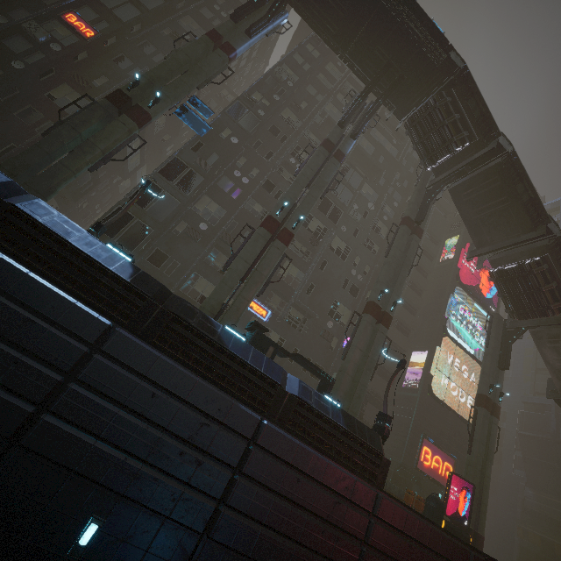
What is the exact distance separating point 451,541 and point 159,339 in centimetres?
1527

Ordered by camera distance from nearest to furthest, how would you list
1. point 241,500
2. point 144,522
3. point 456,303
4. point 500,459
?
1. point 144,522
2. point 241,500
3. point 456,303
4. point 500,459

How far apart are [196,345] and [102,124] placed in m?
13.2

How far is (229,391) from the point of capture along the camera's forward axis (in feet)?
36.5

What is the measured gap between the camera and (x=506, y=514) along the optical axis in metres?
40.8

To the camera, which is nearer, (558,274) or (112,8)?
(558,274)

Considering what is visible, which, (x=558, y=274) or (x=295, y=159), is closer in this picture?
(x=558, y=274)

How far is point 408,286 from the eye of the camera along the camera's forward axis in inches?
1366

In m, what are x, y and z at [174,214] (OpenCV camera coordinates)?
(-7.94, -4.98, 21.09)

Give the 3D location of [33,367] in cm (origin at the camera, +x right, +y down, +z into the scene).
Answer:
(-683, 242, 777)

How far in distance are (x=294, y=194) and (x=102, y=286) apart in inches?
519

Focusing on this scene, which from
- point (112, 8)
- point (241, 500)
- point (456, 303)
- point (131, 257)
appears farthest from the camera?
point (456, 303)

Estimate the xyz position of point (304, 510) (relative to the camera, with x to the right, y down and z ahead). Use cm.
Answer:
(87, 834, 1016)

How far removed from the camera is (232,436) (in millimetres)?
9570

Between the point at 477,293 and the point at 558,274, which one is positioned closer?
the point at 558,274

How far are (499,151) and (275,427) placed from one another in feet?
82.0

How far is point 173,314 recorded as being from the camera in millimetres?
10273

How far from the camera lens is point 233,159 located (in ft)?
82.2

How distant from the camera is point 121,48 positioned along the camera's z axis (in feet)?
77.7

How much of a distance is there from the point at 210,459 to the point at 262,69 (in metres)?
56.4

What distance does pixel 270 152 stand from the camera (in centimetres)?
2791

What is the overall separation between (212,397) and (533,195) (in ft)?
83.3

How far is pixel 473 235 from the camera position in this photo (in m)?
24.2
